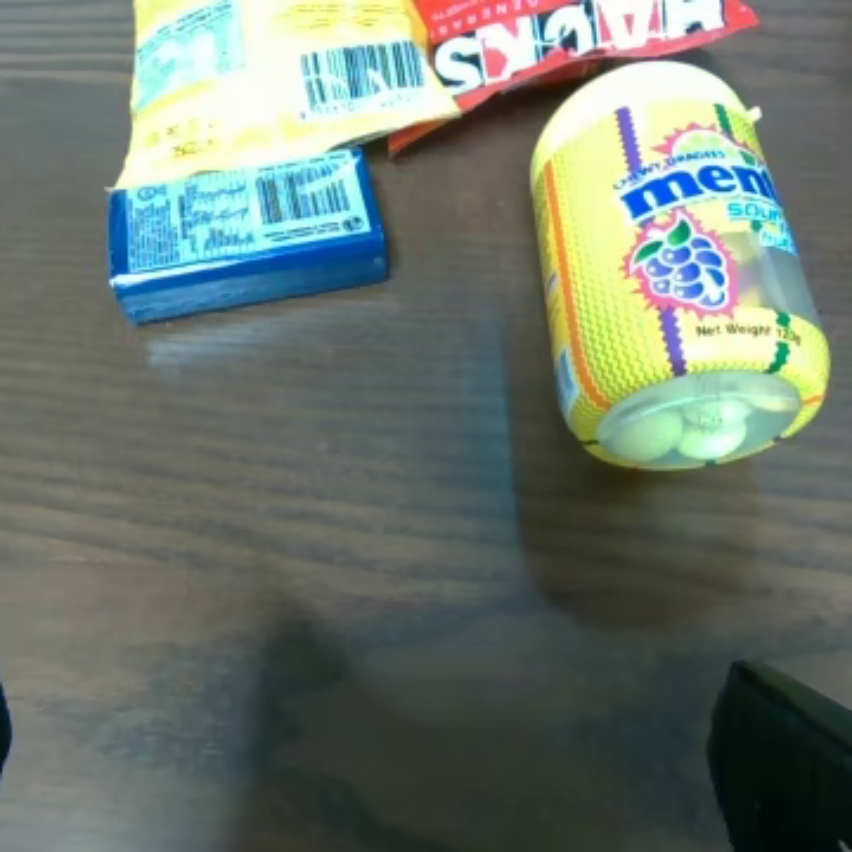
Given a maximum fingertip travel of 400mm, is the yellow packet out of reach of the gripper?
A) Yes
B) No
B)
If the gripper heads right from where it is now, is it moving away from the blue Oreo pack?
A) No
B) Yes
B)
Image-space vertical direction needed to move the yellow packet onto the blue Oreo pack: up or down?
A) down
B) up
A)
